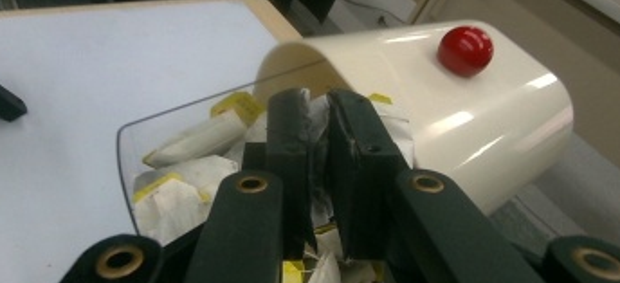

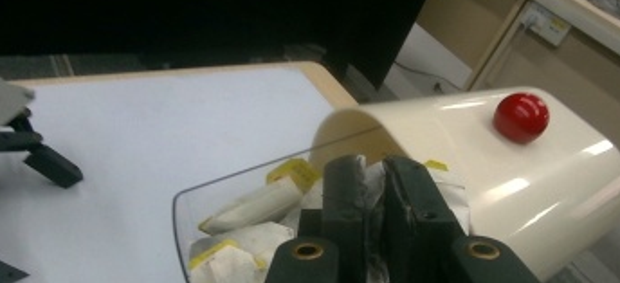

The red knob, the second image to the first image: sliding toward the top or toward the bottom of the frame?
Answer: toward the top
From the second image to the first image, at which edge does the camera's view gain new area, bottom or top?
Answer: bottom
